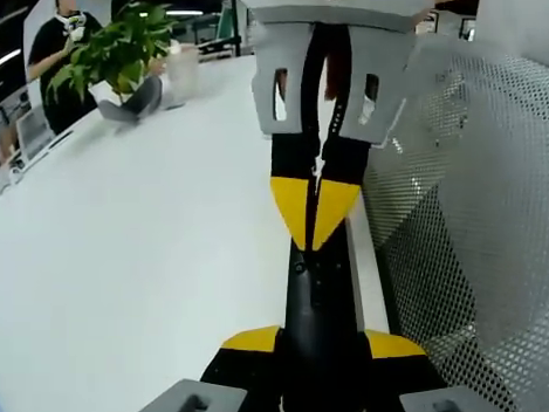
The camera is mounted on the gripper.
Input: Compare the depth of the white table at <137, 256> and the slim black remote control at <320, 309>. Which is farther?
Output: white table
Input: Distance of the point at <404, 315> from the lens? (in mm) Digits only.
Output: 148
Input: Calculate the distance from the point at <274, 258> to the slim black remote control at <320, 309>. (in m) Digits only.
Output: 0.066
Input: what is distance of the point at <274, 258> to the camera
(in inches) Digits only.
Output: 6.7
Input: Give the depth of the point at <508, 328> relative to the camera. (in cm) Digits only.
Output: 7.7
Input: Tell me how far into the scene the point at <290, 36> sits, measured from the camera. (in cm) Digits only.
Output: 9.8
